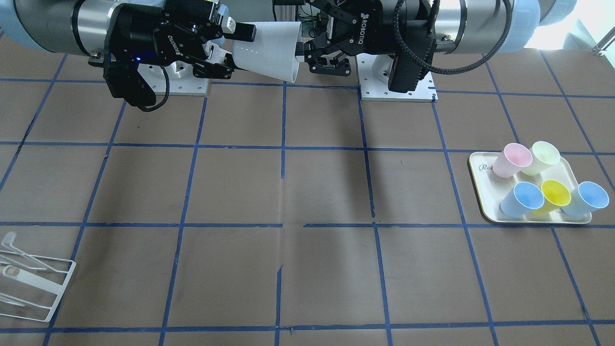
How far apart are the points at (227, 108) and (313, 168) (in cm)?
33.8
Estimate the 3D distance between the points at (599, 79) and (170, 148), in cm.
145.2
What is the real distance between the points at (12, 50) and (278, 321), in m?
1.22
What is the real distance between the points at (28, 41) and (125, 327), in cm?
57.5
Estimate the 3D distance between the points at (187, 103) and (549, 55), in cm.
128.5
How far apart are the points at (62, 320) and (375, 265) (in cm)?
70.2
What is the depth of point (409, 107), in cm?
107.0
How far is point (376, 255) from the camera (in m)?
0.83
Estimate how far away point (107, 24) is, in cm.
42.0
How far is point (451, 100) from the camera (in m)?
1.09
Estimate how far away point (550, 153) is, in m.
0.92
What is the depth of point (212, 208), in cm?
86.5
